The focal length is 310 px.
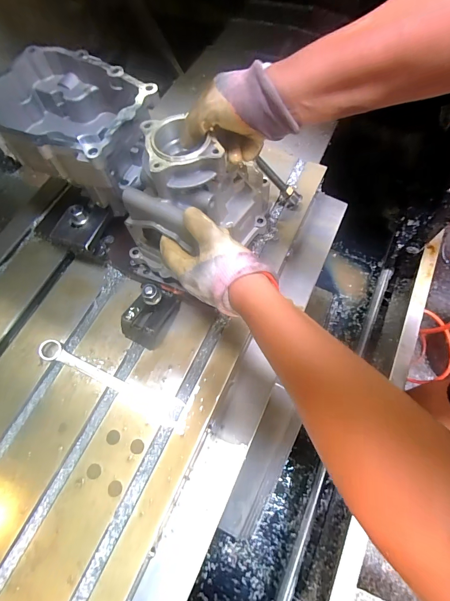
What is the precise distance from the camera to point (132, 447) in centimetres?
48.3

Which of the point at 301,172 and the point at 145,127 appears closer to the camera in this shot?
the point at 145,127

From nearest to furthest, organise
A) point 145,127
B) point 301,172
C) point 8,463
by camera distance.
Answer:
point 145,127
point 8,463
point 301,172

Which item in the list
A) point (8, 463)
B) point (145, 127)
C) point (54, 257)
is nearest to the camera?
point (145, 127)

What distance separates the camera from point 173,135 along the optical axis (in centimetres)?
39.8

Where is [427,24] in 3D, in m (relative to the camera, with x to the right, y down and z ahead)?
(0.173, -0.236, 0.268)

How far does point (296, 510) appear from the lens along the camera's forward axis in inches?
32.04

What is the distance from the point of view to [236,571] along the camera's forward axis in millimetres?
776

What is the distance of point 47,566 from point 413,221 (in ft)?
3.57

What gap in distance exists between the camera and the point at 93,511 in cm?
45.5

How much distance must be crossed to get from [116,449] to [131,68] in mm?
1639

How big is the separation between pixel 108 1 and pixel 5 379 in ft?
4.63

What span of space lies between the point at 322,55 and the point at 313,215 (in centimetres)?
45.4

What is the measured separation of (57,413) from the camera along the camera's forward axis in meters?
0.50

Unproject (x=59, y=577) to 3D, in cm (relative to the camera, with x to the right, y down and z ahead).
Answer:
(-22.4, 37.4, 42.3)

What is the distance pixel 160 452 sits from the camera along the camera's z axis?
0.48 m

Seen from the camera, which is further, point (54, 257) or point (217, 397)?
point (54, 257)

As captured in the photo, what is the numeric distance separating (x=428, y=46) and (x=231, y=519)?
2.811 feet

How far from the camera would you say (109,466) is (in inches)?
18.69

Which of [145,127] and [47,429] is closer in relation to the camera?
[145,127]

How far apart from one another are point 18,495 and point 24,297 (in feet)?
1.09

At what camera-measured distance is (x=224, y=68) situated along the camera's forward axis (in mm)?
960

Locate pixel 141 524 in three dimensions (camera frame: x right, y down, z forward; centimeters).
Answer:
(-12.0, 31.9, 44.8)
